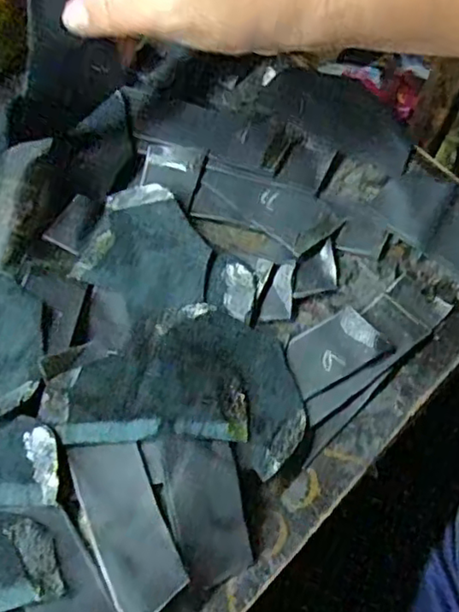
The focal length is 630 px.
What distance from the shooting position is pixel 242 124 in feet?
1.158

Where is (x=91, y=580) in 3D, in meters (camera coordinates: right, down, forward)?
(-0.056, 0.113, 0.267)

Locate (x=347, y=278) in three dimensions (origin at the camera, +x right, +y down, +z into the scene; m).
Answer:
(0.061, -0.014, 0.321)

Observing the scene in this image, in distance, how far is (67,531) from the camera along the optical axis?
0.890 feet

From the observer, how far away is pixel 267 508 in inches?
11.42

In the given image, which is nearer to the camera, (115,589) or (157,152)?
(115,589)

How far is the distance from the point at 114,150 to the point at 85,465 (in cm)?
17.0

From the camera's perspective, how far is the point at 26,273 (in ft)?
1.044

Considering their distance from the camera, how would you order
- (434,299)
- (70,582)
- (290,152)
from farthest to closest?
(290,152) > (434,299) > (70,582)

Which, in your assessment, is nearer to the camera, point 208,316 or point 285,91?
point 208,316

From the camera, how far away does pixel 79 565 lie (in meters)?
0.268

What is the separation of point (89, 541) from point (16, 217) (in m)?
0.175

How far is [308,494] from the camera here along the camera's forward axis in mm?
291

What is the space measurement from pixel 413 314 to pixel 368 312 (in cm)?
2.2

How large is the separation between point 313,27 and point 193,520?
221mm

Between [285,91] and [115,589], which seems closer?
[115,589]

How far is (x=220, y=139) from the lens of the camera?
1.148 feet

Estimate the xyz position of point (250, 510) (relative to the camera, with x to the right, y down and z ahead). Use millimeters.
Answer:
(10, 93, 288)

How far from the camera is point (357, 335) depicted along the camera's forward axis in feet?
0.994

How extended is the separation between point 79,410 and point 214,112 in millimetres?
181

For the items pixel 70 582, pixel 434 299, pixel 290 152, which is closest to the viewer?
pixel 70 582

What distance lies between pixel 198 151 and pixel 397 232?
115 millimetres

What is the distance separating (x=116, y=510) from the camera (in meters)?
0.274
